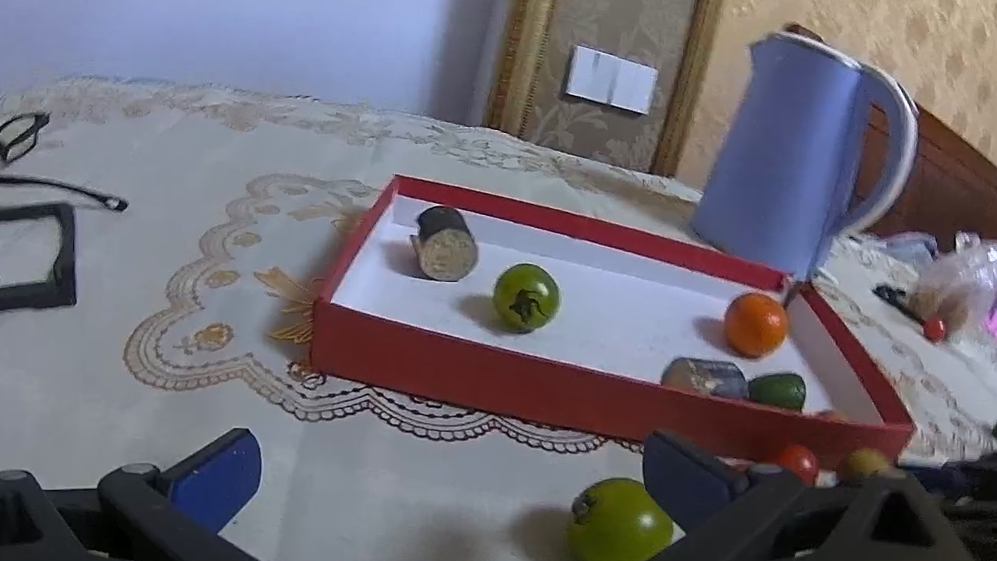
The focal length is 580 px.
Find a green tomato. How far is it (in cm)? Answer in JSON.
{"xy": [528, 297], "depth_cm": 28.4}
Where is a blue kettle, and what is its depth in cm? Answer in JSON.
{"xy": [779, 188], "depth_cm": 47.7}
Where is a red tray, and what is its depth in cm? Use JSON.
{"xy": [645, 301], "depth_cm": 36.9}
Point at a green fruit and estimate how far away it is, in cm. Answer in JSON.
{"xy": [618, 526], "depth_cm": 16.1}
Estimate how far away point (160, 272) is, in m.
0.278
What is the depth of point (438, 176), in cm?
51.4
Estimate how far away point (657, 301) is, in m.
0.373
